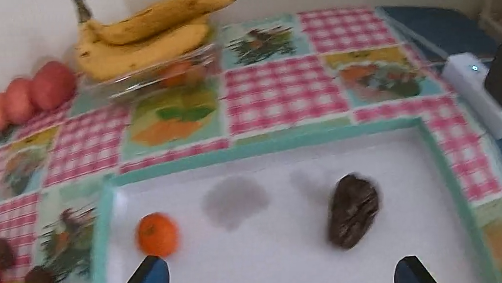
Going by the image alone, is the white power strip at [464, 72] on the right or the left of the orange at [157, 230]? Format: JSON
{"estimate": "right"}
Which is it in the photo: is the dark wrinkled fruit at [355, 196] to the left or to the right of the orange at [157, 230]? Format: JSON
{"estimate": "right"}
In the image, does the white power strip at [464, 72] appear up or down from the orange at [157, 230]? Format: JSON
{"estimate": "up"}
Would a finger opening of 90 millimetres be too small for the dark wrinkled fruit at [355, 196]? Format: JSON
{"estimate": false}
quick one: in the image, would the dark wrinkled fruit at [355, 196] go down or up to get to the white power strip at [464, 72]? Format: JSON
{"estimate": "up"}
